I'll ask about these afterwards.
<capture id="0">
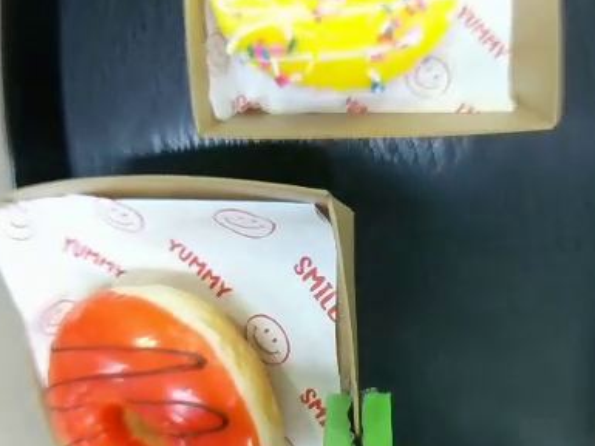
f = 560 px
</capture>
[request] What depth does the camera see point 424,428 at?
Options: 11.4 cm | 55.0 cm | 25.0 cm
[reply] 25.0 cm
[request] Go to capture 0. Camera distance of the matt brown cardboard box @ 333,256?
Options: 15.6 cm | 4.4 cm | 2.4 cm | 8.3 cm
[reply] 15.6 cm
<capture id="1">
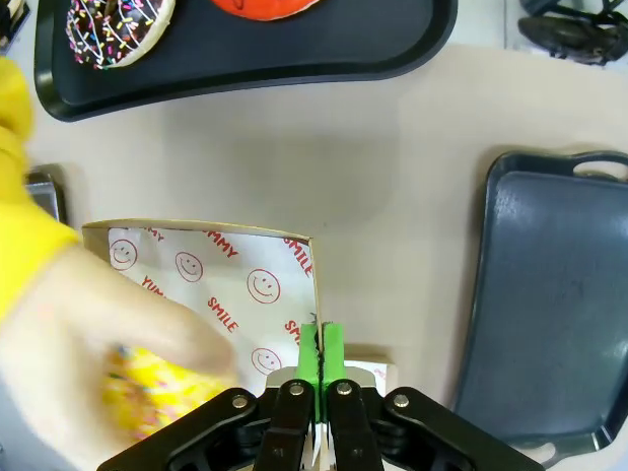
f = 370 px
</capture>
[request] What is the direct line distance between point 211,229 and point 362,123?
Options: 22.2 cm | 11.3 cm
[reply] 22.2 cm
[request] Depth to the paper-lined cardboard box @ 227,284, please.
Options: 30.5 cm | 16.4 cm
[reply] 16.4 cm
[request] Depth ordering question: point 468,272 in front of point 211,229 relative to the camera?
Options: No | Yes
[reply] No
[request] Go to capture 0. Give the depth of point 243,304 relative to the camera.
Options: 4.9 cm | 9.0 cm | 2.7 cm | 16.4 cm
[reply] 16.4 cm
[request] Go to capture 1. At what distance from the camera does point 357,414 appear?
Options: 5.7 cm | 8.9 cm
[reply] 8.9 cm
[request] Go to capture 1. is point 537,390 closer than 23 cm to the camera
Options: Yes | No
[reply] No
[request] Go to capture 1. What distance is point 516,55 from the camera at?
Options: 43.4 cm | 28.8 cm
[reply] 28.8 cm
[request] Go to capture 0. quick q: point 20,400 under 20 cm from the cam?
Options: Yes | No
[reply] No
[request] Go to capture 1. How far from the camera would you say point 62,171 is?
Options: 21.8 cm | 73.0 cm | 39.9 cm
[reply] 39.9 cm
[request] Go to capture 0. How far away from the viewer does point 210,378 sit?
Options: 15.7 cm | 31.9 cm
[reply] 15.7 cm
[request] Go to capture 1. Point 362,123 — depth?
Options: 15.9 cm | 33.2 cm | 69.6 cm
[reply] 33.2 cm
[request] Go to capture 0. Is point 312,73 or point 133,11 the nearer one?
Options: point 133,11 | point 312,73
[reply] point 312,73
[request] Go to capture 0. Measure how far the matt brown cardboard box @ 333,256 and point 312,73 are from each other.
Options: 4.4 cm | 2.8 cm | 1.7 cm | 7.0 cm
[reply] 7.0 cm
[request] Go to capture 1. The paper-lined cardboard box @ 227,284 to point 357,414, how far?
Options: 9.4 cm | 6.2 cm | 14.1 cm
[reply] 9.4 cm
